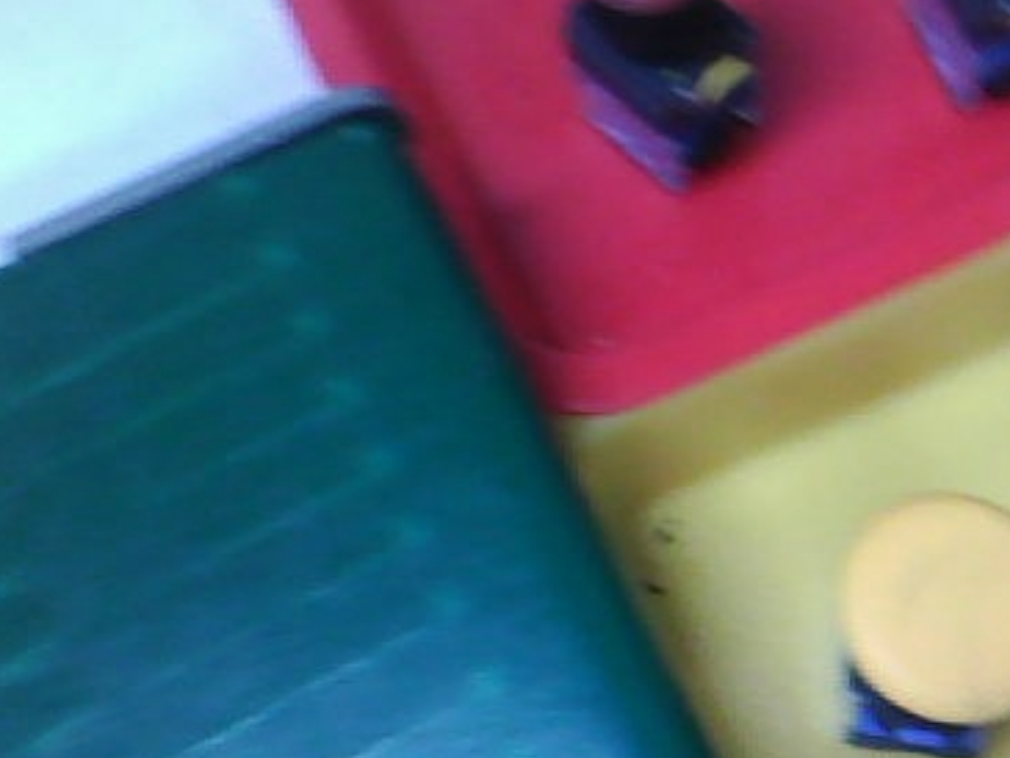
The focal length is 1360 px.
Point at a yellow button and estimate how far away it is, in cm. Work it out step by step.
Location: (958, 601)
Edge pixels: (956, 496), (956, 723)
Size in pixels = 723 - 496 = 227 px
Actual size ≈ 3.8 cm
Depth = focal length · actual size / size in pixels = 1360 · 3.8 / 227 = 22.8 cm
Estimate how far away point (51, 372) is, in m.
0.26
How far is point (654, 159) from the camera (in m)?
0.32
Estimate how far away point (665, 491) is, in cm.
31.0
